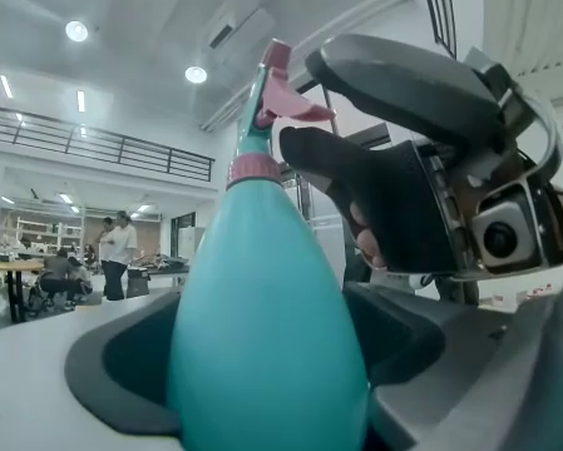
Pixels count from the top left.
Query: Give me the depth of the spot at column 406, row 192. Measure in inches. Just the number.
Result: 3.6
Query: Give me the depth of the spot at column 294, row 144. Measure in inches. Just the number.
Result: 4.0
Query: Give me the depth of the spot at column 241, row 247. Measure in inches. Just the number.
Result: 2.5
